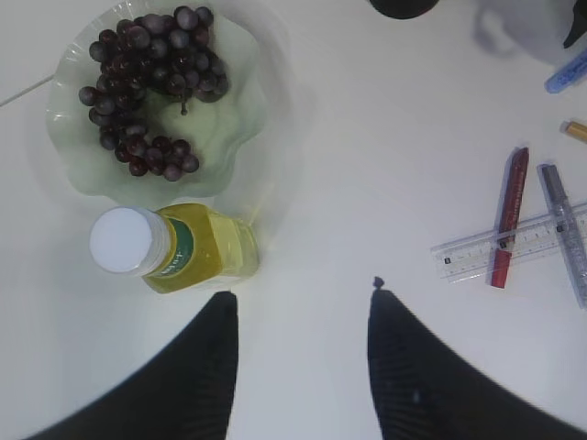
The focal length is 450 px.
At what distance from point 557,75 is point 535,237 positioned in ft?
0.514

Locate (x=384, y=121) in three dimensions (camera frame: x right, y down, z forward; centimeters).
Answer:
(9.0, -8.4, 45.3)

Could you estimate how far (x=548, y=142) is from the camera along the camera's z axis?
427 mm

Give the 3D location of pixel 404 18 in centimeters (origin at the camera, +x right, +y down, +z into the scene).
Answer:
(11.3, -19.1, 46.4)

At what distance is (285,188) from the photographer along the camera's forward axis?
45.8 centimetres

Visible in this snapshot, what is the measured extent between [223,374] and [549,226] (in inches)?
15.64

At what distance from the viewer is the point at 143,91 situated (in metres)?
0.446

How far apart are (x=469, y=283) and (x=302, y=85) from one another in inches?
10.05

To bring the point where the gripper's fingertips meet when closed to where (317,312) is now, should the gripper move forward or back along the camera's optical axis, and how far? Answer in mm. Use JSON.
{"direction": "forward", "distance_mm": 314}

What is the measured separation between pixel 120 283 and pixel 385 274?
0.270 metres

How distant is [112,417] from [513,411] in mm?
59

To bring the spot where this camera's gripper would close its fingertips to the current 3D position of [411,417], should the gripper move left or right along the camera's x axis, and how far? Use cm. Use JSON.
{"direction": "right", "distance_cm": 1.9}

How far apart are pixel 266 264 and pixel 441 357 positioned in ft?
1.213

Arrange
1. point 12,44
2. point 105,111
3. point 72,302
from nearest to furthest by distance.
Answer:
point 105,111, point 72,302, point 12,44

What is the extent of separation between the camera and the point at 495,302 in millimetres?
412

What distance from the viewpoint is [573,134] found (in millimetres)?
421

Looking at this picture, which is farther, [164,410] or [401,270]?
[401,270]

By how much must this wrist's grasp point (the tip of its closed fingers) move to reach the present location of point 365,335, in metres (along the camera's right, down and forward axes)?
(0.064, 0.090, 0.304)

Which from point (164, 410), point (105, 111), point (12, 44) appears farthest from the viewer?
point (12, 44)

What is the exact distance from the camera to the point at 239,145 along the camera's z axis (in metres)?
0.431

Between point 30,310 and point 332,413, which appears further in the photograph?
point 30,310

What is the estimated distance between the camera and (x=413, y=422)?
0.081m

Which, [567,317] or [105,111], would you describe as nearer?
[567,317]

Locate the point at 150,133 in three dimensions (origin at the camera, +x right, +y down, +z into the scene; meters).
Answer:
(-0.150, -0.075, 0.473)

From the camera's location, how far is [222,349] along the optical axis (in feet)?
0.323

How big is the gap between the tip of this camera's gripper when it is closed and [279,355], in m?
0.333

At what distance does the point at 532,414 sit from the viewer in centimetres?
6.7
